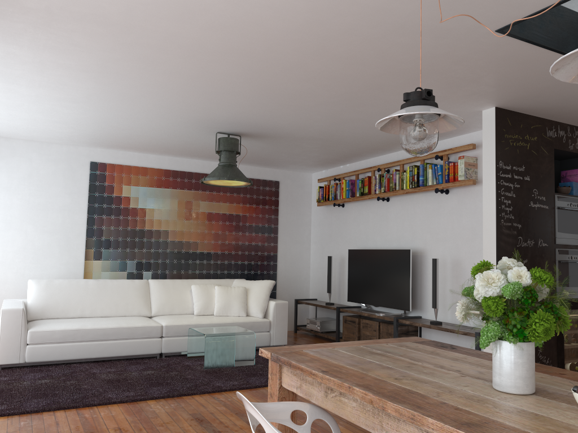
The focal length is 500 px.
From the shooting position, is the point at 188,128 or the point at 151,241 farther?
the point at 151,241

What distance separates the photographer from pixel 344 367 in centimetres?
194

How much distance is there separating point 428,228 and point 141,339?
11.2ft

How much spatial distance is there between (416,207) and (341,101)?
213cm

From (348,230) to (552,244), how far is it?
9.76ft

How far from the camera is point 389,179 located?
20.3 feet

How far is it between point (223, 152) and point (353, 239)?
247 cm

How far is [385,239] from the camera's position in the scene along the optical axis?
641cm

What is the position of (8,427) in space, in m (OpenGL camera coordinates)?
(-1.82, -1.38, -3.26)

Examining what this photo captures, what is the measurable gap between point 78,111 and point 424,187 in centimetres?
372

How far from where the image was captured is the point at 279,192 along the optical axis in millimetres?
7806

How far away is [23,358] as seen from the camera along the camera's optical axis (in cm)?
479

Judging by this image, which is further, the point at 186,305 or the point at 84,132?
the point at 186,305

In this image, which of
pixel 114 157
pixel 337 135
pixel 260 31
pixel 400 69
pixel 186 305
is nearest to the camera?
pixel 260 31

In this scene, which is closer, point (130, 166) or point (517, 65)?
point (517, 65)

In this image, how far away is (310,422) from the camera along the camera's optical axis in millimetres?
1941

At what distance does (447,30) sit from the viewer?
9.62ft

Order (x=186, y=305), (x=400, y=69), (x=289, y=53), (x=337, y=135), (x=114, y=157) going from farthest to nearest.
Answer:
1. (x=114, y=157)
2. (x=186, y=305)
3. (x=337, y=135)
4. (x=400, y=69)
5. (x=289, y=53)

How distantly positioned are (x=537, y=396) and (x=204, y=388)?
3.19 m

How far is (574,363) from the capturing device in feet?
15.3

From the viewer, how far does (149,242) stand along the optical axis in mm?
6818

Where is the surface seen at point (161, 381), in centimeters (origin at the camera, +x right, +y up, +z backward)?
(-114, -147, -445)

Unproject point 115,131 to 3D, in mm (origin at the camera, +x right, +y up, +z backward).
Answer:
(-1937, 958, -5606)
